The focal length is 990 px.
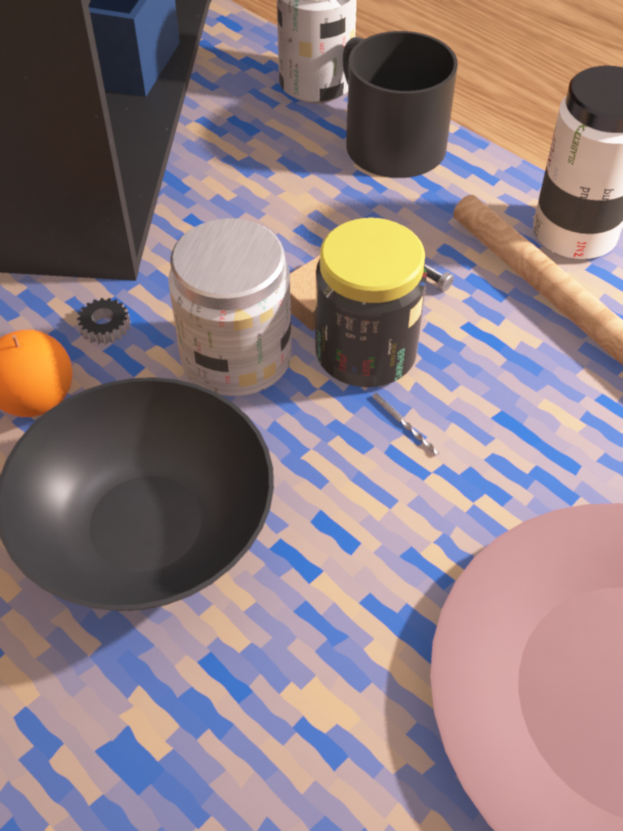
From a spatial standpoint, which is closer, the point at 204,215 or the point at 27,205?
the point at 27,205

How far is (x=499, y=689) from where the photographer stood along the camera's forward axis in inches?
22.65

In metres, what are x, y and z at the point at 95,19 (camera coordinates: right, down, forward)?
(-0.189, -0.346, 0.867)

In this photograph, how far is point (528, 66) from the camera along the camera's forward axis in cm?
213.6

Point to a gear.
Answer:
(106, 329)

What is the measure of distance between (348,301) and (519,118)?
1520mm

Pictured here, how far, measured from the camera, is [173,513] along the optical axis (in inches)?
25.69

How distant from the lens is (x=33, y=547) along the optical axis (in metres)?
0.61

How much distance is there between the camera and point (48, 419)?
646 millimetres

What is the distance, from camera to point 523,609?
0.61 meters

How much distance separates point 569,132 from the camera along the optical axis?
2.362 ft

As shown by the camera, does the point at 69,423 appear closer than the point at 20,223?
Yes

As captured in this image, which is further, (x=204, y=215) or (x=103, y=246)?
(x=204, y=215)

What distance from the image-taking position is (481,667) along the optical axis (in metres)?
0.58

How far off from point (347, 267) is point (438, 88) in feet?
0.79

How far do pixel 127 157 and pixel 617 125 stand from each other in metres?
0.41

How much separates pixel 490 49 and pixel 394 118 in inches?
59.08

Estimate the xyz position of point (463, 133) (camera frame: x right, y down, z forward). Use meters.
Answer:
(0.138, -0.256, 0.903)
